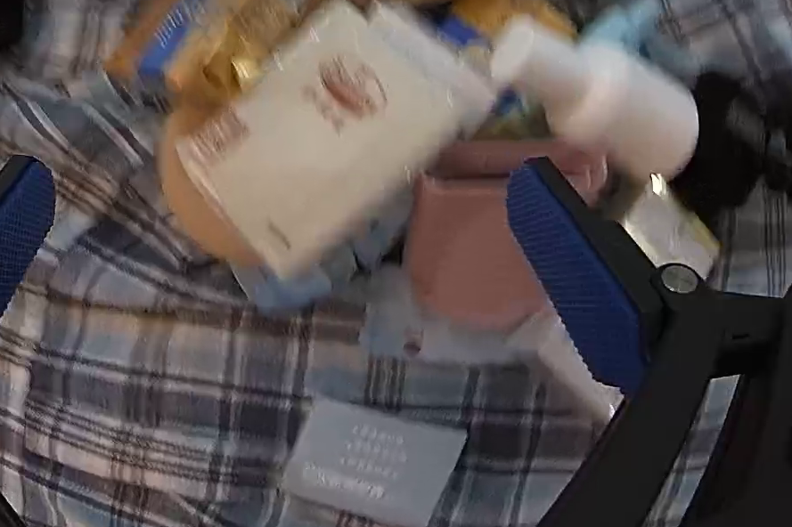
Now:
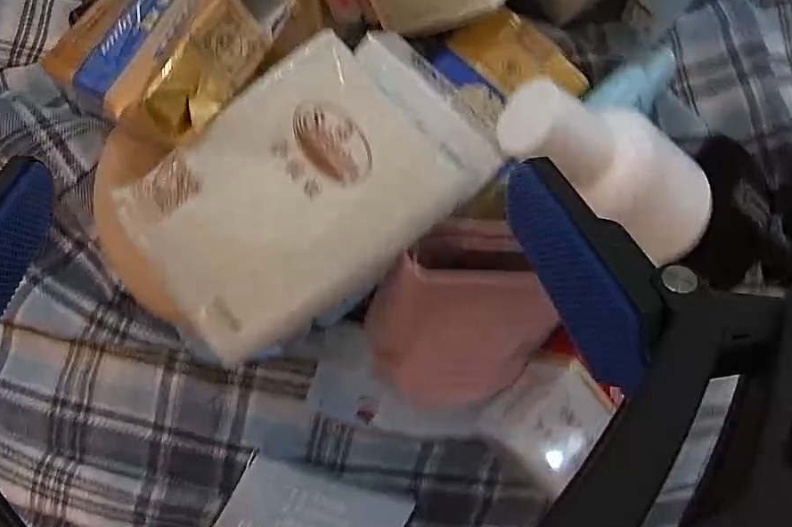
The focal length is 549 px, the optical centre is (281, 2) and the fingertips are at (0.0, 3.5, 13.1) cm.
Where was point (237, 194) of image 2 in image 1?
[278, 133]
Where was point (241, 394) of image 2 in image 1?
[301, 345]
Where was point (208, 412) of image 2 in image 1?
[272, 366]
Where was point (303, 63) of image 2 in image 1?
[324, 29]
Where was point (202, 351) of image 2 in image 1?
[262, 288]
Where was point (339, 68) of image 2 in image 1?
[352, 27]
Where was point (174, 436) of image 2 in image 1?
[242, 393]
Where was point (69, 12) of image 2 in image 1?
[121, 26]
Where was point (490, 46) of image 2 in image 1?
[486, 7]
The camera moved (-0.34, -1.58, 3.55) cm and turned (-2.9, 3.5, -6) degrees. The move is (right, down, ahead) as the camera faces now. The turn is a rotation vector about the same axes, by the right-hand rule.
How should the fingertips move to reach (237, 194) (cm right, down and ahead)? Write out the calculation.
In image 1: (278, 133)
Lens distortion: small
With the camera's turn undone = (278, 133) rotated by (2.9, -3.5, 6) degrees = (233, 102)
Disparity in y = 102 - 194 = -92 px
Pixels from centre = 102 - 2 = 100 px
Depth = (focal length · move down - pixels from centre · move ahead) / disparity = (549 · (-1.58) - 100 · 3.55) / (-92) = (-867.42 - 355) / (-92) = -1222.42 / (-92) = 13.3 cm
Right of the camera ≈ -1.1 cm
Down from the camera ≈ 4.9 cm
From the fingertips = (right, down, depth) - fingertips = (-1.1, 4.9, 13.3) - (0.0, 3.5, 13.1) = (-1.1, 1.4, 0.2) cm
If I closed now, would that point be between the fingertips? maybe
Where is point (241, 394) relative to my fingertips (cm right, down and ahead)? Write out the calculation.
In image 1: (301, 345)
Lens distortion: too large to triangulate
Depth by eye ≈ 16.9 cm
Right of the camera ≈ -1.5 cm
Down from the camera ≈ 14.9 cm
From the fingertips = (right, down, depth) - fingertips = (-1.5, 14.9, 16.9) - (0.0, 3.5, 13.1) = (-1.5, 11.4, 3.8) cm
If I closed now, would that point be between the fingertips? no
